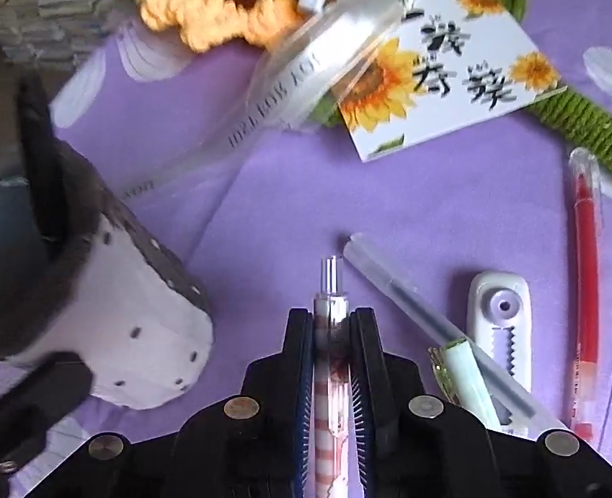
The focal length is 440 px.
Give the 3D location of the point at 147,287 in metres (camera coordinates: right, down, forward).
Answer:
(-0.049, 0.013, 0.132)

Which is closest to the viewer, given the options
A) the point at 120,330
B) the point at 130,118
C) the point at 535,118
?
the point at 120,330

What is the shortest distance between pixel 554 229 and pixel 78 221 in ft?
0.61

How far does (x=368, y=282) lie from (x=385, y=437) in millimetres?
115

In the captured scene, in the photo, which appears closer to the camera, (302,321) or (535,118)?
(302,321)

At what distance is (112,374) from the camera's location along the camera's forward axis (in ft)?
0.43

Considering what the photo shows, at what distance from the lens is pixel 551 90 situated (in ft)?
0.58

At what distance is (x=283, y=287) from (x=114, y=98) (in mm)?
188

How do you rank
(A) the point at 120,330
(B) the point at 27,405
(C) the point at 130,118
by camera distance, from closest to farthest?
(B) the point at 27,405
(A) the point at 120,330
(C) the point at 130,118

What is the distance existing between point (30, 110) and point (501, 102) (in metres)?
0.19

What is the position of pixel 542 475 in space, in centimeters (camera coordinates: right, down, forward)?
(3.8, 3.9, 5.9)

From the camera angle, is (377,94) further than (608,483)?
Yes

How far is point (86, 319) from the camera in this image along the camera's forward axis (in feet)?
0.35

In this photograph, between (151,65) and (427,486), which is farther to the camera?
(151,65)

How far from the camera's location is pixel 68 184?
110mm

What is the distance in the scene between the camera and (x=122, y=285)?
11.8cm

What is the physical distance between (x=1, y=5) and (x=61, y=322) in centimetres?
149.4

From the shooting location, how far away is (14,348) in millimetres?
92

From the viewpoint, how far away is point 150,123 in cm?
25.2

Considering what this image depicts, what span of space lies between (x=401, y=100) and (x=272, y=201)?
0.251 feet

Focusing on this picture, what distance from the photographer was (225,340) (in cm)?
18.3

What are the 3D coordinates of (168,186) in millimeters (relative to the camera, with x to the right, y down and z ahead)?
(-73, -32, 226)

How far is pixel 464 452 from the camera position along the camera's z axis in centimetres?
6.4
